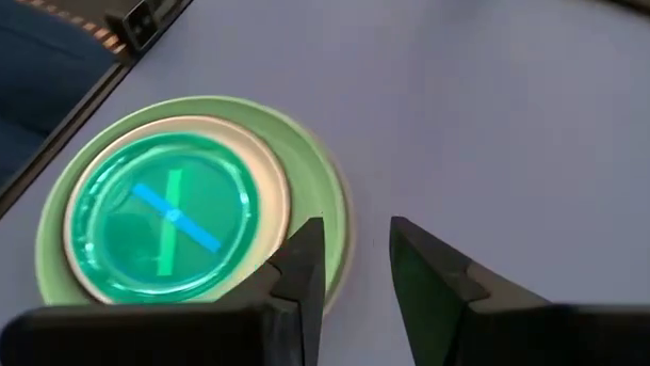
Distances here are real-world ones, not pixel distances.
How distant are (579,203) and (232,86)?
1.394 feet

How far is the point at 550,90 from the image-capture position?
1.557ft

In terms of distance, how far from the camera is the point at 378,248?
1.131 feet

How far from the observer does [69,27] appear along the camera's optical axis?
0.462 metres

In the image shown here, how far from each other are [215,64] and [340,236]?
0.261m

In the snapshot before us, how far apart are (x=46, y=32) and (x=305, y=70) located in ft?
1.220

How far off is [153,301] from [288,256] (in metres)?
0.241

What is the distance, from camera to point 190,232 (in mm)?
302

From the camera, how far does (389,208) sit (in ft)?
1.196

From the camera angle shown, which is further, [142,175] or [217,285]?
[142,175]

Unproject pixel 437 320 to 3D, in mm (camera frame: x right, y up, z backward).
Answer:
(23, -29, -72)

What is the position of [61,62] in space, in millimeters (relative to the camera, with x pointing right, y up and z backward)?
(-356, 162, -459)

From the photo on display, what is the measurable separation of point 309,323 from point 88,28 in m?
0.474

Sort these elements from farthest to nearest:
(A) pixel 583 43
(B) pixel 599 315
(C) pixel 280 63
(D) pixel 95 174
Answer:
(A) pixel 583 43, (C) pixel 280 63, (D) pixel 95 174, (B) pixel 599 315

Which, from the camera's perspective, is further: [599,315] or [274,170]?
[274,170]

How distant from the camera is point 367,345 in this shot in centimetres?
30.5

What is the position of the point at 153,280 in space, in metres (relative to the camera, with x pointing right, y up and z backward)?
(-0.140, -0.079, -0.279)

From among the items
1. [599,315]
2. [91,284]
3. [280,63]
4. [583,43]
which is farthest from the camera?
[583,43]

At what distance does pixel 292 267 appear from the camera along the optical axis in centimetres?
7.2

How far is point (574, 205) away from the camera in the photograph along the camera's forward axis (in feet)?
1.306

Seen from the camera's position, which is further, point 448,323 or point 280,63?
point 280,63

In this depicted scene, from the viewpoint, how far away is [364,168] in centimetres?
38.2

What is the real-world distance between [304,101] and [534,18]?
1.328 feet
